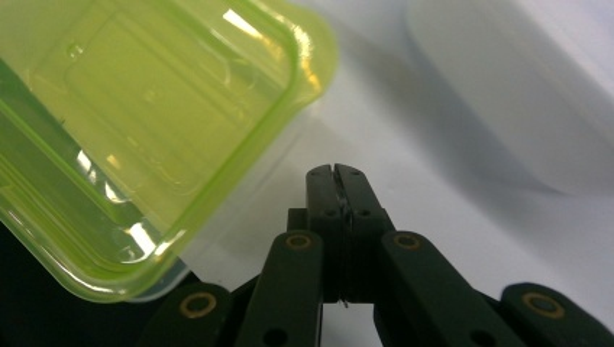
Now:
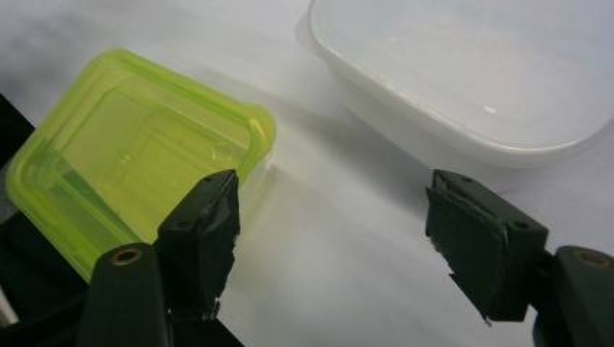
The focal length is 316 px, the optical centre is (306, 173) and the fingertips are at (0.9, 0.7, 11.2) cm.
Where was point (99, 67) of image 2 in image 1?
out of view
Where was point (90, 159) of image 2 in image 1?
[12, 32]
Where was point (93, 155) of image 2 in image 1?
[17, 25]
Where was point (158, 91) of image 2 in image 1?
out of view
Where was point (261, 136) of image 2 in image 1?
[309, 72]
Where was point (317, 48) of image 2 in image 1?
out of view
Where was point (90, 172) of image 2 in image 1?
[13, 52]
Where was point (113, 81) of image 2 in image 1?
out of view
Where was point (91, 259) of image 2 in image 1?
[20, 199]
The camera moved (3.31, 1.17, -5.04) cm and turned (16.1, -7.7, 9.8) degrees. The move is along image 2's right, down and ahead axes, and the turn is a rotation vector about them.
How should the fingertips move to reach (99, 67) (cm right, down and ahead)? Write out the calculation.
Match in image 1: out of view, so can't triangulate
Estimated depth ≈ 20.0 cm
Right of the camera ≈ -13.3 cm
Down from the camera ≈ -6.8 cm
Offset = (right, down, depth) - fingertips = (-13.3, -6.8, 20.0) - (0.9, 0.7, 11.2) = (-14.2, -7.5, 8.8) cm
Is that point where the fingertips would close? no
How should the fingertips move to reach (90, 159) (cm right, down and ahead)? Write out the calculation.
Match in image 1: (12, 32)
Lens distortion: small
Corrected for the turn = (12, 32) rotated by (-16.1, 7.7, -9.8) degrees = (87, 177)
Shift in y = 177 - 159 = 18 px
Pixels from centre = 177 - 173 = 4 px
Depth = (focal length · move down - pixels from centre · move ahead) / shift = (316 · 1.17 - 4 · (-5.04)) / 18 = (369.72 - (-20.16)) / 18 = 389.88 / 18 = 21.7 cm
Right of the camera ≈ -15.0 cm
Down from the camera ≈ -0.9 cm
Offset = (right, down, depth) - fingertips = (-15.0, -0.9, 21.7) - (0.9, 0.7, 11.2) = (-15.9, -1.6, 10.5) cm
Is that point where the fingertips would close? no
